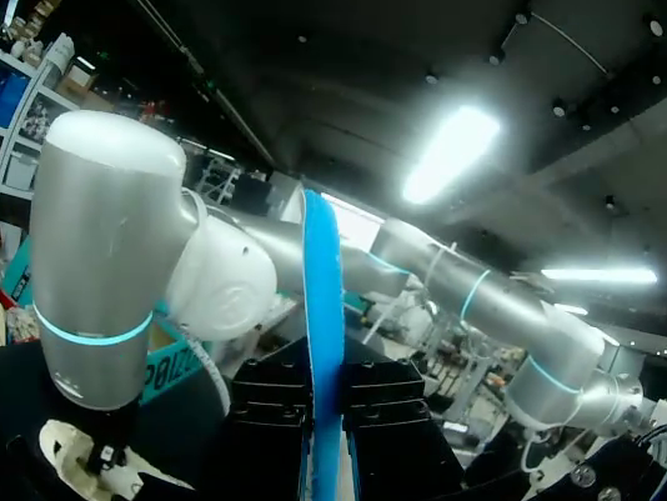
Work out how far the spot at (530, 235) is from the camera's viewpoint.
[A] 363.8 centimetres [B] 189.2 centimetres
A
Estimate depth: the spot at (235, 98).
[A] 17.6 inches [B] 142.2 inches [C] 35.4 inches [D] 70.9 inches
B
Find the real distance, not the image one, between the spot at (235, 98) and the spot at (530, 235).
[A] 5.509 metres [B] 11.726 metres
A
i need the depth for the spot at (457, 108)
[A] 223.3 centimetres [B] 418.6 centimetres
A
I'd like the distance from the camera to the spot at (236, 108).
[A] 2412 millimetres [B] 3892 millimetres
B
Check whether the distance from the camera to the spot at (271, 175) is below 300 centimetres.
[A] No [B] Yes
A
